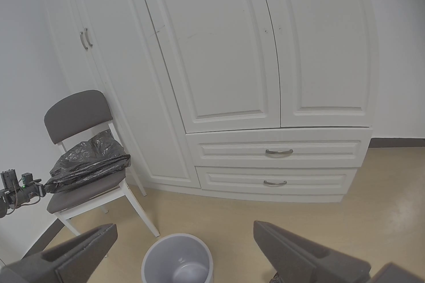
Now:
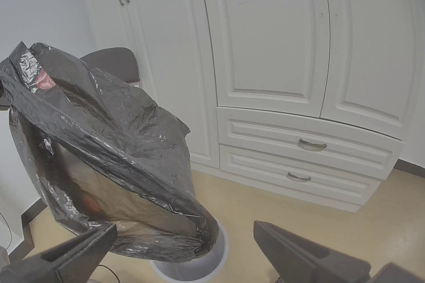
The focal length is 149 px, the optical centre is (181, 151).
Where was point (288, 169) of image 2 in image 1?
[263, 178]
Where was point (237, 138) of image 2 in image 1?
[210, 158]
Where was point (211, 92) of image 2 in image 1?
[178, 122]
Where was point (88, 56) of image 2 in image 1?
[63, 101]
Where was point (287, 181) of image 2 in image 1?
[265, 188]
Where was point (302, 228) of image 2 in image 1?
[289, 229]
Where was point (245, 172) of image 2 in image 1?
[224, 187]
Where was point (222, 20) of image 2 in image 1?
[176, 55]
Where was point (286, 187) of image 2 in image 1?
[266, 194]
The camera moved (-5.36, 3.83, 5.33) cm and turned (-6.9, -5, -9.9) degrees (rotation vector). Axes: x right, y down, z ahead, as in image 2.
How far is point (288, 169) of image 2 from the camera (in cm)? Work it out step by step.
Match in image 1: (263, 178)
Lens distortion: too large to triangulate
Depth ~ 57.1 cm
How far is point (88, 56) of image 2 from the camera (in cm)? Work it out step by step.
Match in image 1: (63, 101)
Lens distortion: too large to triangulate
Depth ~ 59.6 cm
